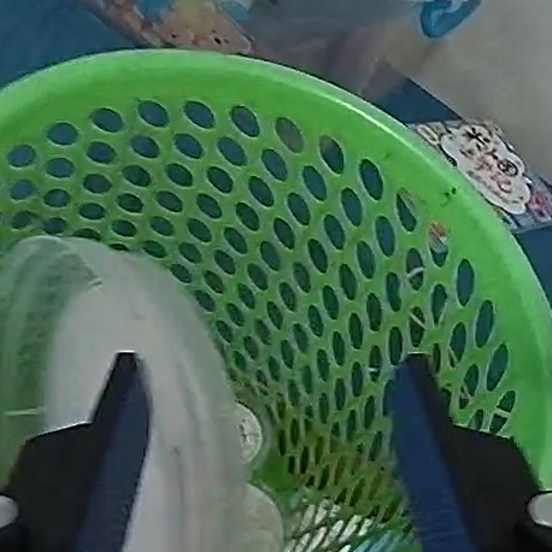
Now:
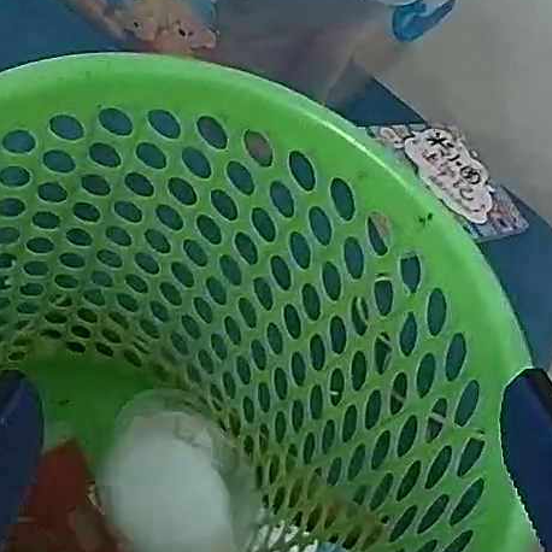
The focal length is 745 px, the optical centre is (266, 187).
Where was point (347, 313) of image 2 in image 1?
[382, 291]
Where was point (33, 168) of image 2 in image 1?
[77, 159]
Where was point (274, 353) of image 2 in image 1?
[314, 335]
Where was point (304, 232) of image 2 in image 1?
[337, 214]
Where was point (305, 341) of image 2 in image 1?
[344, 321]
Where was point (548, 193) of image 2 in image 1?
out of view
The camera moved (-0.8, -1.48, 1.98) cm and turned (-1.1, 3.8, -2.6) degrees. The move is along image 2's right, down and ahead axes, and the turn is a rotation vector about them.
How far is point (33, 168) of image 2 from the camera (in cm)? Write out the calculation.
Match in image 1: (77, 159)
Lens distortion: too large to triangulate
Depth ≈ 30.2 cm
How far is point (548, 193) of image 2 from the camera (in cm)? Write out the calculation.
Match in image 1: out of view, so can't triangulate
Depth ≈ 87.8 cm
